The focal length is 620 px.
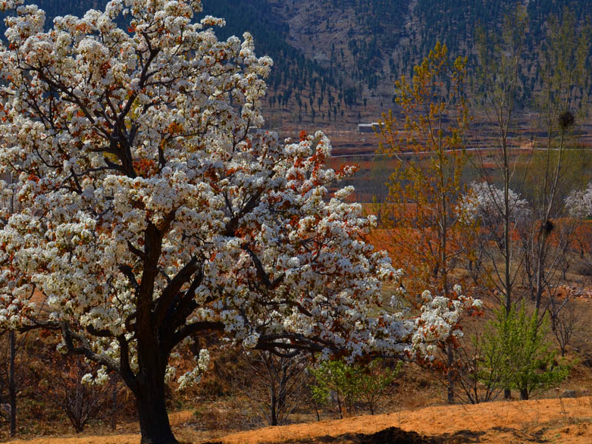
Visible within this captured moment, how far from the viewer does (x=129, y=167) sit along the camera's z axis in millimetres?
9704

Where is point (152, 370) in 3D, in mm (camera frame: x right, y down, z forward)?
(-2392, 2473, 10262)

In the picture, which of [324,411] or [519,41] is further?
[324,411]

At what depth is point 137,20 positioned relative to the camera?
9.52m

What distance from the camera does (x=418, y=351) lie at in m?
8.75

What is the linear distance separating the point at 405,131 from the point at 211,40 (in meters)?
9.52

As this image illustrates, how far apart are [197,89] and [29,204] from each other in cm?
302

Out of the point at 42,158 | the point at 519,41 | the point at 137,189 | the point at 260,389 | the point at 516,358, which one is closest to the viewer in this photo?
the point at 137,189

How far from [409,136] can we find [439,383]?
38.1ft

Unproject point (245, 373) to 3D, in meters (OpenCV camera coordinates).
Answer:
(-1.89, 5.62, 22.91)

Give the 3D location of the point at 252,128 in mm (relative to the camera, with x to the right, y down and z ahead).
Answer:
(-740, -1603, 10541)

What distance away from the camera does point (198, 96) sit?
930 cm

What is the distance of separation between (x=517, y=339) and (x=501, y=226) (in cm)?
3477

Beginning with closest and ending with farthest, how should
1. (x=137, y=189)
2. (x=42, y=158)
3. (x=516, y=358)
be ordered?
(x=137, y=189) < (x=42, y=158) < (x=516, y=358)

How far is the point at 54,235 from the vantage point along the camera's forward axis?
7813 millimetres

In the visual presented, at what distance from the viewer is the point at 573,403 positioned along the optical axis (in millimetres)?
11127

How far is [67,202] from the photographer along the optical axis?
813 centimetres

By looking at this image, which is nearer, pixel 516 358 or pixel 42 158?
pixel 42 158

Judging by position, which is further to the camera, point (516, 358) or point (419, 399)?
point (419, 399)

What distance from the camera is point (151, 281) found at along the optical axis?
921cm

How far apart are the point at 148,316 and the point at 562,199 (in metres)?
38.4

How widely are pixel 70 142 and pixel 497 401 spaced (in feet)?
31.3

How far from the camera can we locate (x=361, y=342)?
8948mm
